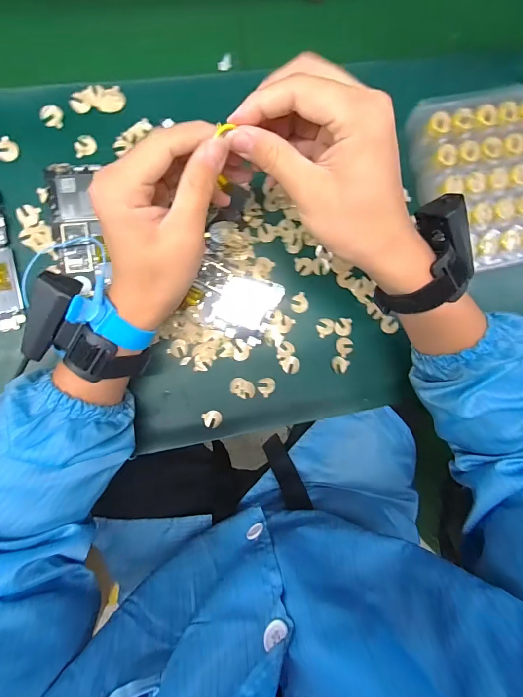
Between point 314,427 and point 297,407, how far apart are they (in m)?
0.188

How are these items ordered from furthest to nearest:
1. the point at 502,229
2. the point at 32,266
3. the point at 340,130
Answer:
the point at 502,229, the point at 32,266, the point at 340,130

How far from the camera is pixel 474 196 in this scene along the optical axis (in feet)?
1.184

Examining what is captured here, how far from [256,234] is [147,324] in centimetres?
15.6

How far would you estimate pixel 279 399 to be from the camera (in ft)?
1.221

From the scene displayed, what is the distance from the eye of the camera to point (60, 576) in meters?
0.300

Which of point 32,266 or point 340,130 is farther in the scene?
point 32,266

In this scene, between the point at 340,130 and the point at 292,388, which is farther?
the point at 292,388

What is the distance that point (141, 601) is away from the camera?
0.304m

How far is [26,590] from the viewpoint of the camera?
27.3 centimetres

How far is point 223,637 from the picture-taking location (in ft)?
0.805

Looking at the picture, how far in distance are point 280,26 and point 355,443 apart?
949mm

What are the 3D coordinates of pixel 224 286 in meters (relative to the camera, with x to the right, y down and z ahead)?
(-0.036, -0.061, 0.359)

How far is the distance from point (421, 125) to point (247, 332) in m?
0.269

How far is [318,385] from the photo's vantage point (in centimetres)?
37.7

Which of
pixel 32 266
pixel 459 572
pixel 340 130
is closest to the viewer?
pixel 340 130

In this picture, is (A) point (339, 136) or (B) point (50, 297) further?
(B) point (50, 297)

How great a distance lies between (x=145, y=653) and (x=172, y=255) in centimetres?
28.9

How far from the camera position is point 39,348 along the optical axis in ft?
0.964

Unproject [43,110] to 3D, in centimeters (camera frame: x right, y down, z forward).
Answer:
(-20.1, -22.1, 33.6)

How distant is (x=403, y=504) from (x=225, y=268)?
42.5cm

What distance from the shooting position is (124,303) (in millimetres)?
267

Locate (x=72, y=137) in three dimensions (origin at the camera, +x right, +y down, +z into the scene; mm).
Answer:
(-179, -201, 345)
